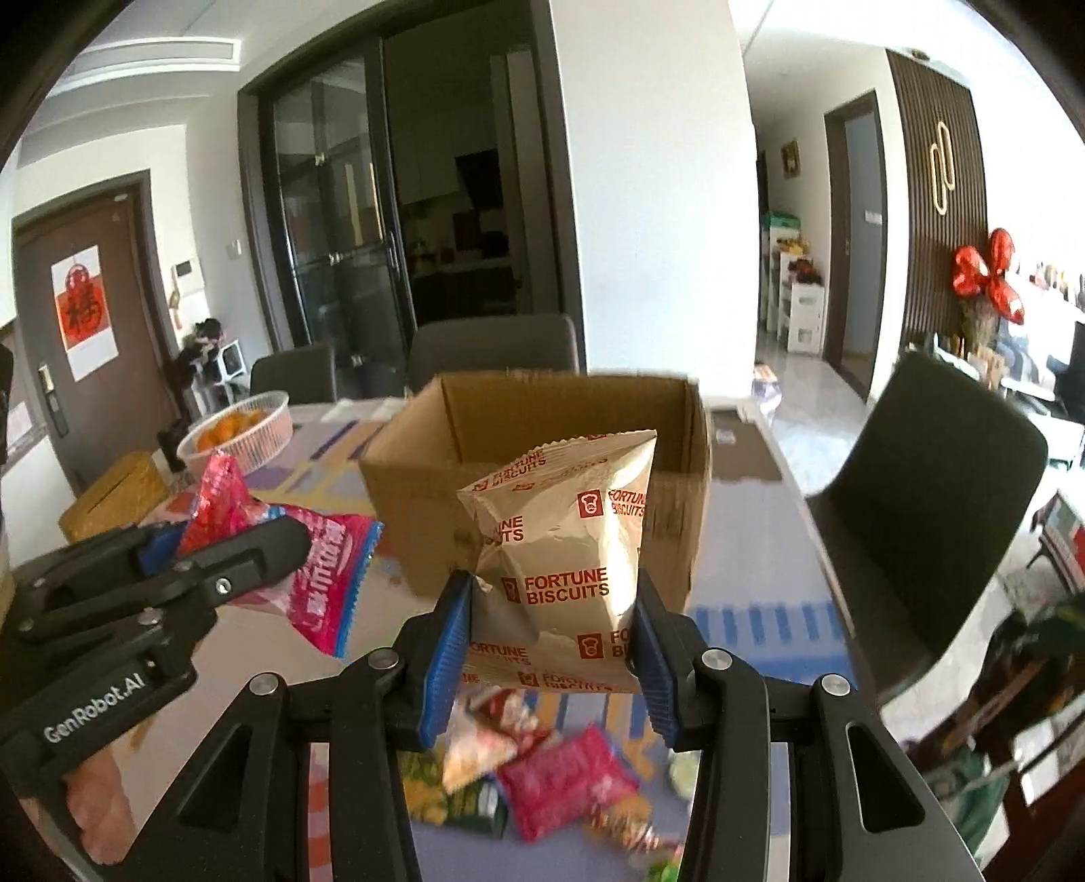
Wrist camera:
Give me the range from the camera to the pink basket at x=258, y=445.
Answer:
About 58.9 centimeters.
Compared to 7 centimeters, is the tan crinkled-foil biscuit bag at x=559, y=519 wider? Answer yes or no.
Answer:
No.
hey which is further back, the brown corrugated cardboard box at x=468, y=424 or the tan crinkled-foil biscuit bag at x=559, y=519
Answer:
The brown corrugated cardboard box.
